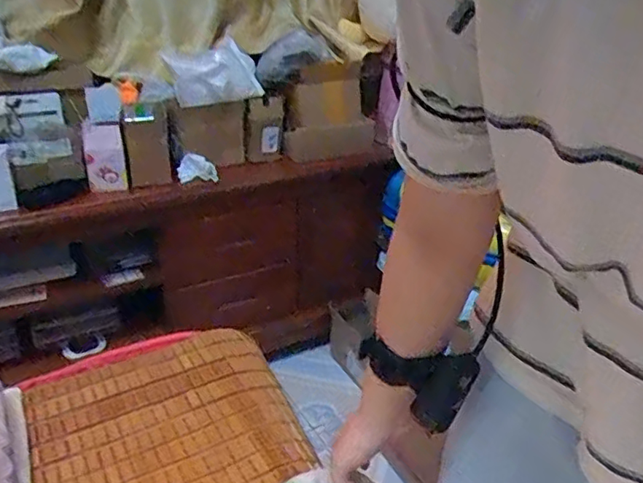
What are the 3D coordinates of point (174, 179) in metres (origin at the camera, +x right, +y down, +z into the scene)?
(-0.314, -0.132, 1.231)

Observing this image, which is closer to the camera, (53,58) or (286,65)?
(53,58)

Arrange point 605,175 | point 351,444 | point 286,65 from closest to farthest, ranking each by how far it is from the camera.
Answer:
point 605,175 → point 351,444 → point 286,65

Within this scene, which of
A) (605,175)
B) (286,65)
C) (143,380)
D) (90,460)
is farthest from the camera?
(286,65)

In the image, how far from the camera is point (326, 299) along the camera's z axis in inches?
61.74

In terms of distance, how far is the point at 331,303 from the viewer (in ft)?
5.182

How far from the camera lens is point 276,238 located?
4.625 ft

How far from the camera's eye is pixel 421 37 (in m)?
1.375

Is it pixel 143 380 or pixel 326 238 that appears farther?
pixel 326 238

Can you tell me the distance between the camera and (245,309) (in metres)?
1.436

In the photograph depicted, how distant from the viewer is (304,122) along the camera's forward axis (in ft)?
4.387

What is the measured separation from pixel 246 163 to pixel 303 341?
0.536m

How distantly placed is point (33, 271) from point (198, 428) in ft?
2.391

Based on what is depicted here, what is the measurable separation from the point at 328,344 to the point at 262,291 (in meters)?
0.270

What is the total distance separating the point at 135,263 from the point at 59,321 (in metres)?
0.215

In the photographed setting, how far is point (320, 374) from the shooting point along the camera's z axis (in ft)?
5.065

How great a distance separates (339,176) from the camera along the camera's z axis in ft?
4.736

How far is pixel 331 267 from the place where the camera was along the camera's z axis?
1.554m

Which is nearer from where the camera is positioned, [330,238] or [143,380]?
[143,380]

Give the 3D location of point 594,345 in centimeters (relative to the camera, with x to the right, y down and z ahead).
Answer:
(19.3, 7.3, 40.6)

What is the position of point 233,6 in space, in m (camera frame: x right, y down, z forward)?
(-0.202, -0.541, 1.324)

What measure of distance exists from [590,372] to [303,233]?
1.065 m

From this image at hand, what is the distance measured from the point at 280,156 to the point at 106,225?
1.365 feet
